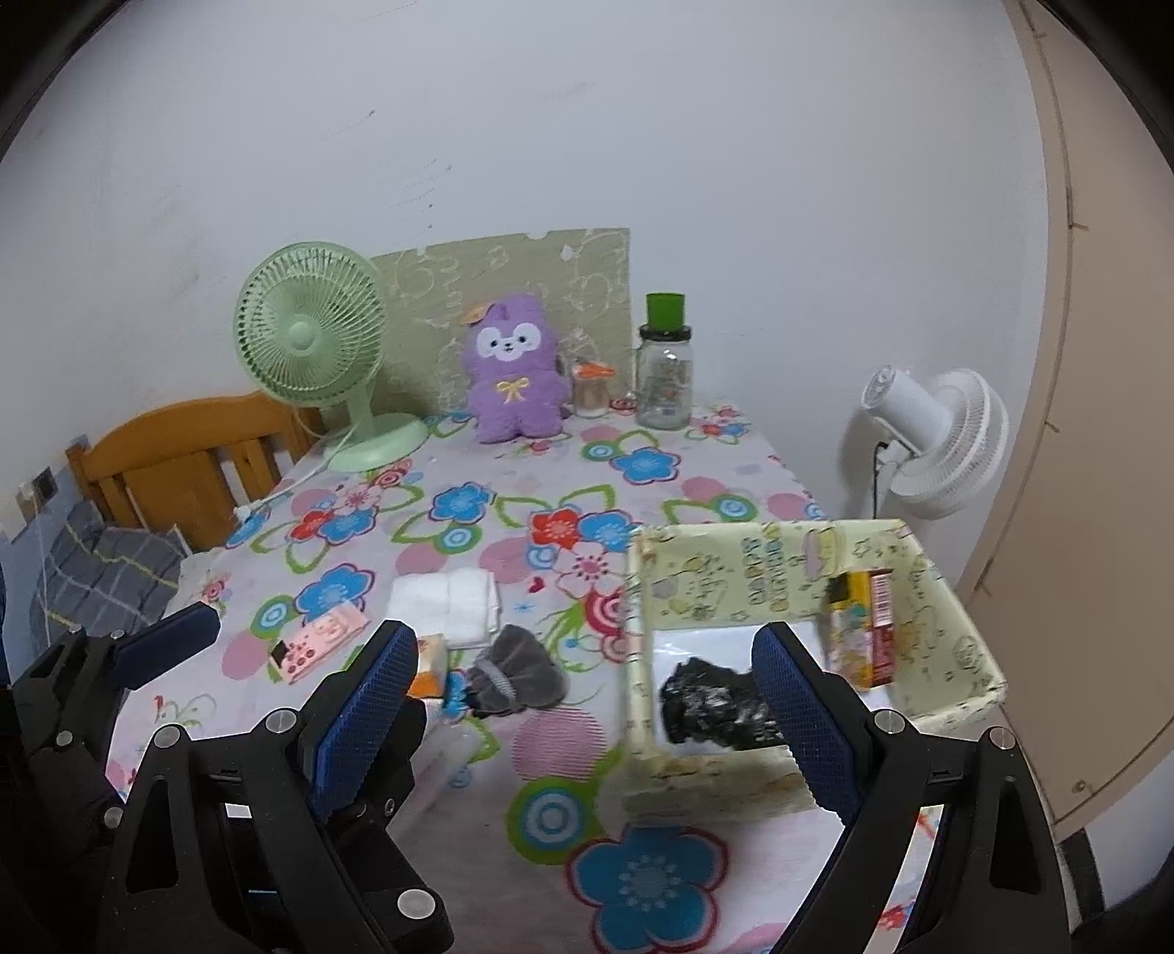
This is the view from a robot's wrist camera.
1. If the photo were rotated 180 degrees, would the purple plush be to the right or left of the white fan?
Right.
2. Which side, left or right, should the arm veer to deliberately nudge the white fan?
Right.
